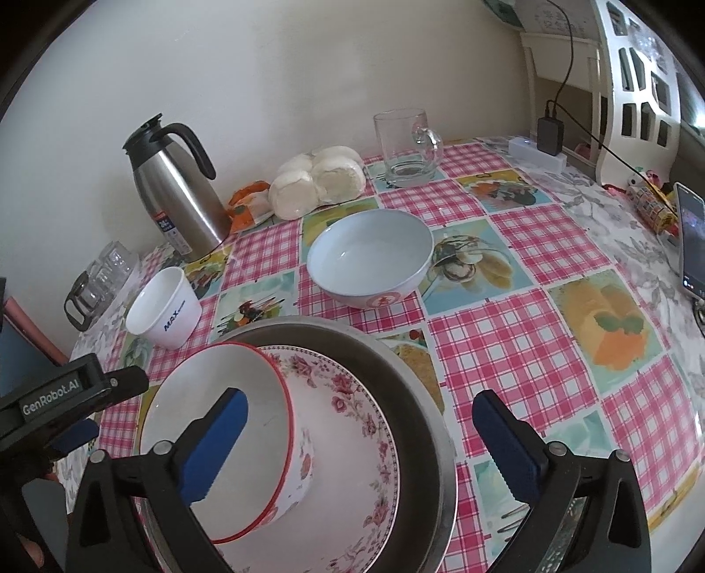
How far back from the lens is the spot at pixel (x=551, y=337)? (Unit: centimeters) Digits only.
19.0
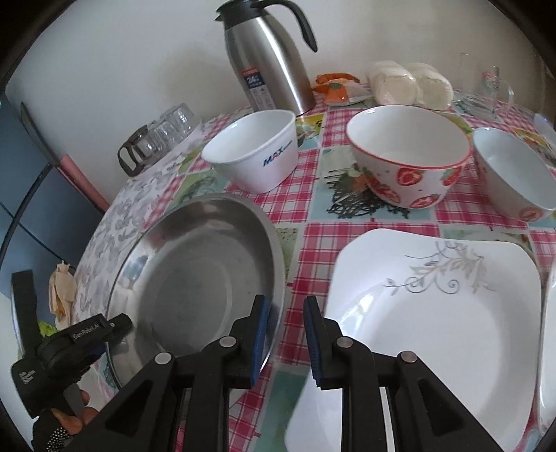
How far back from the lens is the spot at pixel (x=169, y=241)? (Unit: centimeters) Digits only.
22.1
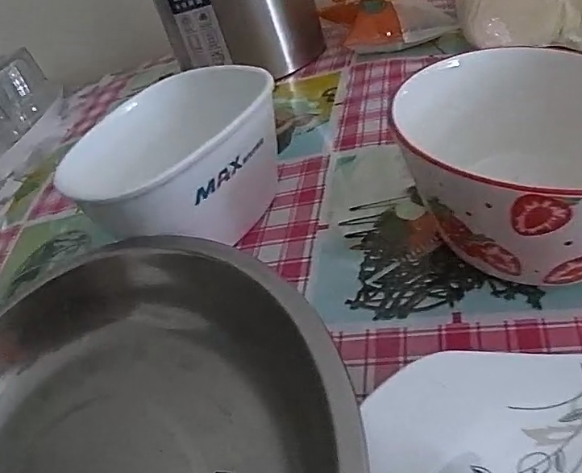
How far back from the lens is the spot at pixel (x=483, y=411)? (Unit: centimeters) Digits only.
12.4
